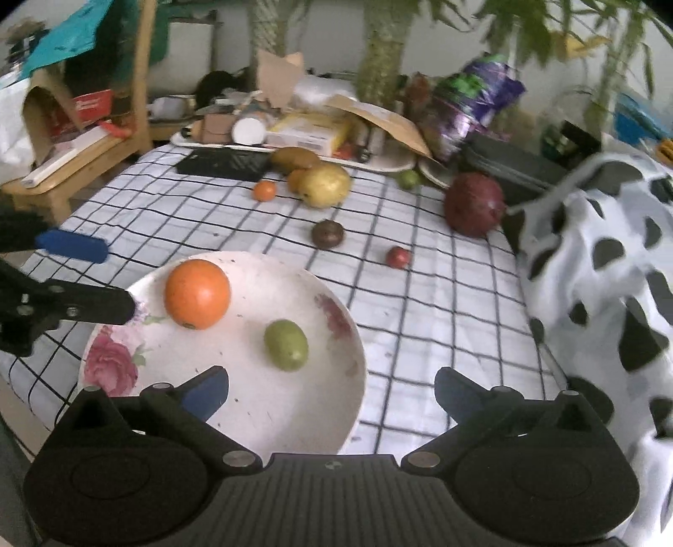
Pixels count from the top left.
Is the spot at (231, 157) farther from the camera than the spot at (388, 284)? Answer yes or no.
Yes
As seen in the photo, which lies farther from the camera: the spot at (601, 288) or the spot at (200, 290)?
The spot at (601, 288) is the more distant one.
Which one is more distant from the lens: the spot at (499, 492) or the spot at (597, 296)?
The more distant is the spot at (597, 296).
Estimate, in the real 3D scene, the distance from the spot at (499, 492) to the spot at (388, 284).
I get 0.252 metres.
